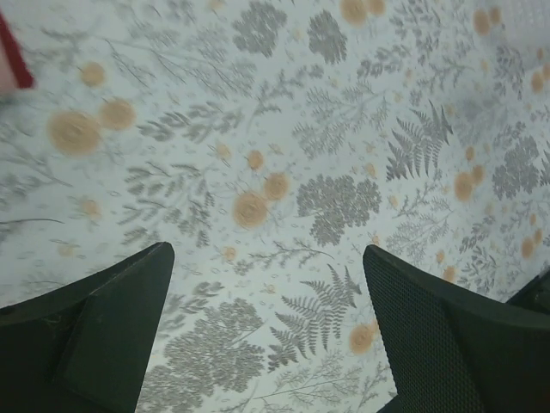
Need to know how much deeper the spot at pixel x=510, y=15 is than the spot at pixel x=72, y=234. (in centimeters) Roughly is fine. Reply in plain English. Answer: 27 centimetres behind.
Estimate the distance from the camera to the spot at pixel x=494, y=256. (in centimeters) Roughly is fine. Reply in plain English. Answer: It's 57 centimetres away.
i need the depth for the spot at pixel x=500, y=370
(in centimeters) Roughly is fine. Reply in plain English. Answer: 6 centimetres from the camera.
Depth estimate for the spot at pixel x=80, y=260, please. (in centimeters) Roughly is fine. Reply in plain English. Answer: Maybe 30 centimetres.
